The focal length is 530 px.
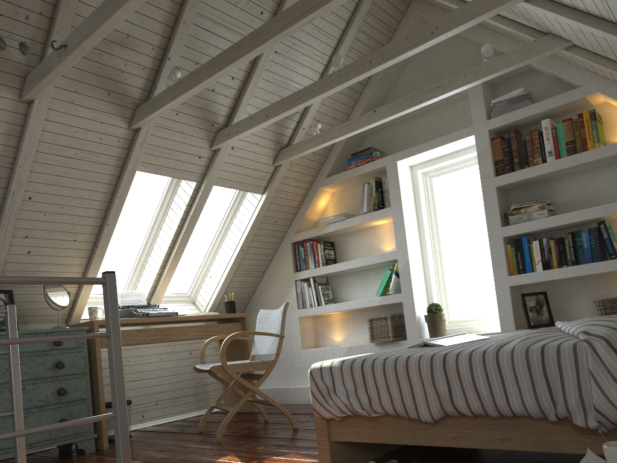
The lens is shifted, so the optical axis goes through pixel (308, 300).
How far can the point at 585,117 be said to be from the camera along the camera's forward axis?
312 cm

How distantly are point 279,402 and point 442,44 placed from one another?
3131mm

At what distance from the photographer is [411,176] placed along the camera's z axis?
13.4ft

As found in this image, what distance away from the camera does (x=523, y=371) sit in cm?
152

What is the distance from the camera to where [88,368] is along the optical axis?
325cm

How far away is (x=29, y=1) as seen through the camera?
2404 mm

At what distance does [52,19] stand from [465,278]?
3.04m

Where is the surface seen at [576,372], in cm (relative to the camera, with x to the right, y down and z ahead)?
(72, 19, 142)

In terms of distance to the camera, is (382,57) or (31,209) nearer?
(382,57)

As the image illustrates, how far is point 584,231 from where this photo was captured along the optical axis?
3220 millimetres

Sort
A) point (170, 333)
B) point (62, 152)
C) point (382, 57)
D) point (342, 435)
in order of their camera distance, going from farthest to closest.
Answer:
point (170, 333) → point (62, 152) → point (382, 57) → point (342, 435)

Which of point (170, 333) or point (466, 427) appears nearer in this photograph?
point (466, 427)

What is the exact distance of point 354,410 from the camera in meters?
1.90

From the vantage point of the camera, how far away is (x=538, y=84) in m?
3.46

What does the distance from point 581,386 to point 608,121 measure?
2477mm

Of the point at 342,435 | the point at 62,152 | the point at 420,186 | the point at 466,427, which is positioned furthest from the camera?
the point at 420,186

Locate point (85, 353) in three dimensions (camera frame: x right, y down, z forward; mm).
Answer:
(-1367, 325, 3244)

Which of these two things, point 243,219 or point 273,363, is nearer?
point 273,363

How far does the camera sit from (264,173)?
13.2 ft

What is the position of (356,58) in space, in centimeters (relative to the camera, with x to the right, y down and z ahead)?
(35, -176, 385)

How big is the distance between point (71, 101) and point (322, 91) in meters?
1.34

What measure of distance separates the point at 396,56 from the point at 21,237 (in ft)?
7.68

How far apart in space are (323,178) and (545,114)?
5.69 feet
